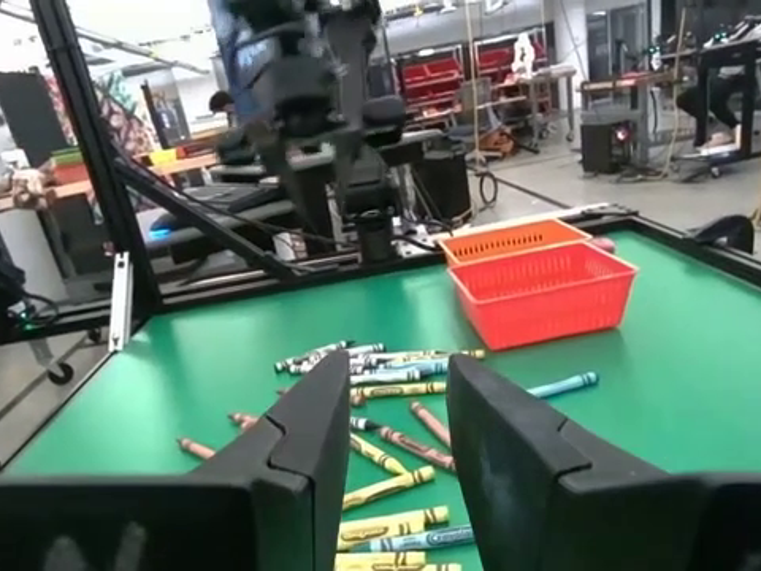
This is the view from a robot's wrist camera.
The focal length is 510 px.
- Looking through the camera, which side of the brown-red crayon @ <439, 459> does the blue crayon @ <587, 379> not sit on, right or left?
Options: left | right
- left
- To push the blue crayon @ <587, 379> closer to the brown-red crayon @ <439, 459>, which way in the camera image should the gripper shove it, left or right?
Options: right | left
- left
